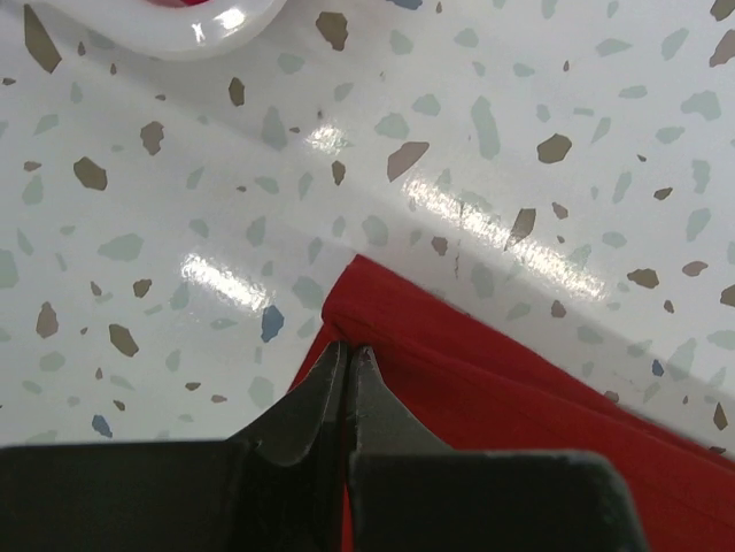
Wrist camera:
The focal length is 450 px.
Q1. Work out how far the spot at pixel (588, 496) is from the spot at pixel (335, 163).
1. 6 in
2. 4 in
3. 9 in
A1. 3

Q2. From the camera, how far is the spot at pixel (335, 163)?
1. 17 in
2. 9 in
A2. 2

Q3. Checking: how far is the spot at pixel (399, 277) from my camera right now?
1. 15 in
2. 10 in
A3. 2

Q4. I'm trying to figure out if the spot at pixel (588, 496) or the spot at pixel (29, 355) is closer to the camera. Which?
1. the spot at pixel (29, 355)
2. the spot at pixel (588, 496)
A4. 2

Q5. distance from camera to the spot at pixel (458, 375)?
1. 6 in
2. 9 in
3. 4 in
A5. 2

